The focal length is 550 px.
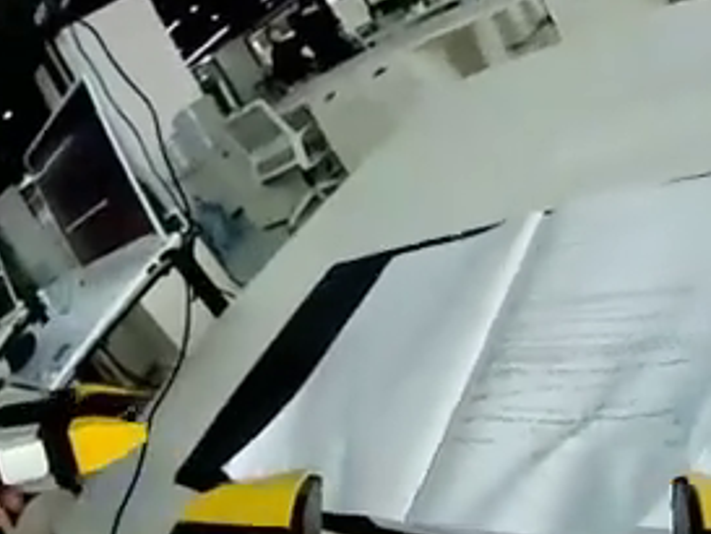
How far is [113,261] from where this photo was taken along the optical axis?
78.2 cm

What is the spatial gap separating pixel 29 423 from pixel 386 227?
476 mm

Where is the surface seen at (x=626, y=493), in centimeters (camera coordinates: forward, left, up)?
(20.5, -11.3, -10.2)

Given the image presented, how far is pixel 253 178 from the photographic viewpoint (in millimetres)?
3658

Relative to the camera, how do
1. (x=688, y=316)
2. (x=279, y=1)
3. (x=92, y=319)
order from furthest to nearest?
(x=279, y=1), (x=92, y=319), (x=688, y=316)

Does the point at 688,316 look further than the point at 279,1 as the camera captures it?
No

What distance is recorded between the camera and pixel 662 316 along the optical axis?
27.7 centimetres

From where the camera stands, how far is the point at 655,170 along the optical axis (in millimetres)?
423

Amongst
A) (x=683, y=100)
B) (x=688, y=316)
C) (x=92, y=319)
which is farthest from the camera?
(x=92, y=319)

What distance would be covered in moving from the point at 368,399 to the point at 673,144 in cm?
35.7

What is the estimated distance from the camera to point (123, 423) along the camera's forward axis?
0.995 ft

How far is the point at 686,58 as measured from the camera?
590mm

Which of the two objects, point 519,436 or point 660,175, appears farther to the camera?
point 660,175

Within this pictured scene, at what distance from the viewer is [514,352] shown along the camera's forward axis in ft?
1.092

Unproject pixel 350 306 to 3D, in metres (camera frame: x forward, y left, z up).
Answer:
(0.552, 0.006, -0.039)

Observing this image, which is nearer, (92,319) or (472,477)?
(472,477)

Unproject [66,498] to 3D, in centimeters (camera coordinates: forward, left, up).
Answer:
(58.0, 37.9, -28.4)

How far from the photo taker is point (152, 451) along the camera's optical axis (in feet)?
1.803

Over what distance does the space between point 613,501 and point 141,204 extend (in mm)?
625

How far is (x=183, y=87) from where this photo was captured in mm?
4546

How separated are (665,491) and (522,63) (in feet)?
3.331

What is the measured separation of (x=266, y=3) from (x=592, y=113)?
5.693 meters

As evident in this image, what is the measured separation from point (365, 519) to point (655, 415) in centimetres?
17.6
